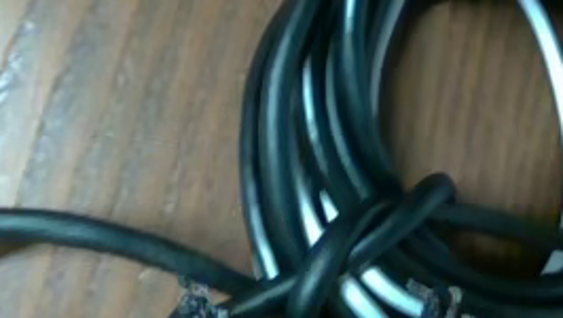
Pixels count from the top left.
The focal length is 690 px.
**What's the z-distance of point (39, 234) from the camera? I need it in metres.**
I'd estimate 0.124 m.

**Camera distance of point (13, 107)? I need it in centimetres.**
Roughly 12.8 cm.

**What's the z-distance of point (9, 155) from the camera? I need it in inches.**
5.0 in from the camera.

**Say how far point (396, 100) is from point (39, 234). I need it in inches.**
Close to 2.9 in.

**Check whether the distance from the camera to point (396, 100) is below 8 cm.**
No.

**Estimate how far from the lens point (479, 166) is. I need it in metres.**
Maybe 0.145 m.

